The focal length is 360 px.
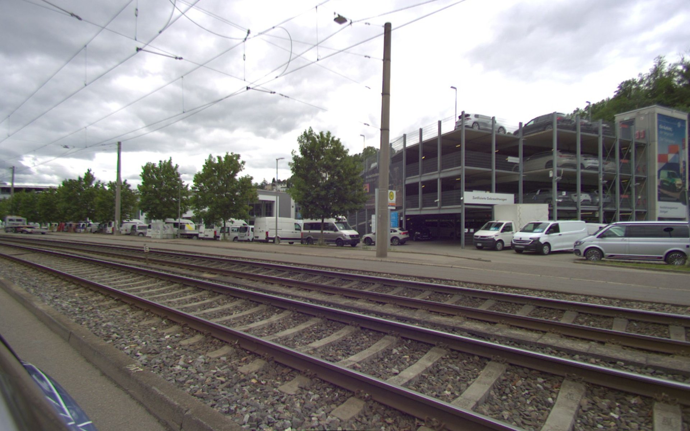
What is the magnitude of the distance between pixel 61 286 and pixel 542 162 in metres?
30.0

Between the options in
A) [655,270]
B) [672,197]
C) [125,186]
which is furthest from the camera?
[125,186]

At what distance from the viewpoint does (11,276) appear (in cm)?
891

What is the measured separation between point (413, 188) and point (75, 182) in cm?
5023

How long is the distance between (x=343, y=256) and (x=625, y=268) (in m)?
11.9

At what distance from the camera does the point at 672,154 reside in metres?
30.1

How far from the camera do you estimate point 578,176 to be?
1034 inches

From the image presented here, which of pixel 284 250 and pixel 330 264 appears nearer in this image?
pixel 330 264

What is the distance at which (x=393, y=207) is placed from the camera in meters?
17.9

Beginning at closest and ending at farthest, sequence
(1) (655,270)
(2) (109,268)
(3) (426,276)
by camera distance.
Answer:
1. (3) (426,276)
2. (2) (109,268)
3. (1) (655,270)

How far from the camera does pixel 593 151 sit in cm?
3142

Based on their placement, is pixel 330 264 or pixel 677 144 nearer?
pixel 330 264

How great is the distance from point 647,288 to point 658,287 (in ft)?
2.69

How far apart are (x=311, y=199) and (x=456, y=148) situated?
1542 centimetres

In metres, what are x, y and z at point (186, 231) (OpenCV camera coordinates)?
(-16.86, 1.80, 39.51)

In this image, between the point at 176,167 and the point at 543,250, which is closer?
the point at 543,250

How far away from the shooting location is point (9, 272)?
31.4 feet

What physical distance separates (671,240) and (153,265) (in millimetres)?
20849

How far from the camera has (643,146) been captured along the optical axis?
29927 mm

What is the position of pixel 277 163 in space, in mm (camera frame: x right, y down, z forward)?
(-5101, -4086, 29526)

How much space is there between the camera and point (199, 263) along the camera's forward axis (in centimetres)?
1286

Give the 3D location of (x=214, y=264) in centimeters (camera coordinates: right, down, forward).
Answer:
(-446, 173, 1276)

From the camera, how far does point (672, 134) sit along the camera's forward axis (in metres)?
30.3
